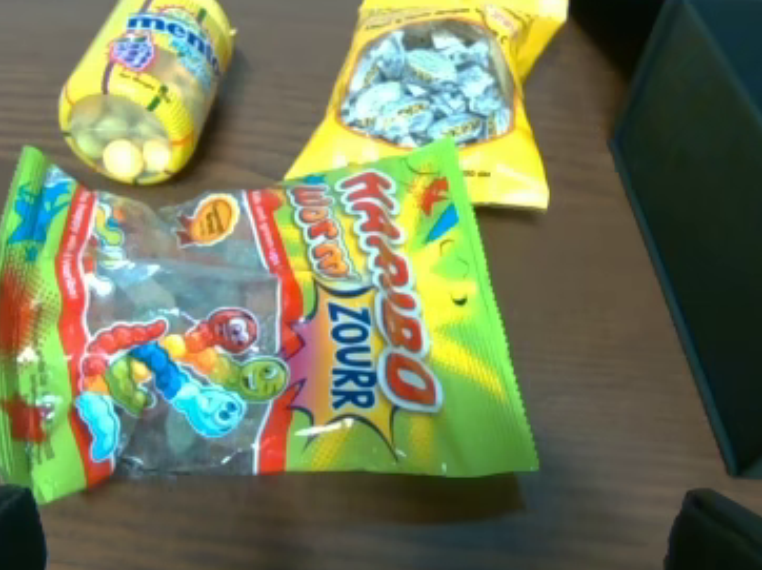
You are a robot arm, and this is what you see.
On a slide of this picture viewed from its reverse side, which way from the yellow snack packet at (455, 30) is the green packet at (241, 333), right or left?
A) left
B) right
B)
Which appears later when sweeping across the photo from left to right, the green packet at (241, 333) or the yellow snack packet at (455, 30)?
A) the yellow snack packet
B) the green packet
A)
